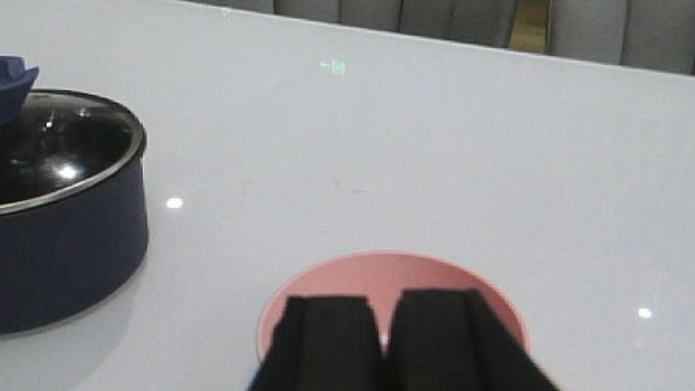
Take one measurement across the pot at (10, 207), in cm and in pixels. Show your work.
True span ≈ 16.8 cm
Opposite edges: (10, 58), (10, 332)
Span in the image = 332 - 58 = 274 px
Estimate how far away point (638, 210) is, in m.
0.594
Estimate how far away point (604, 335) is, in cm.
46.4
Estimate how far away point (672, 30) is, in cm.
120.4
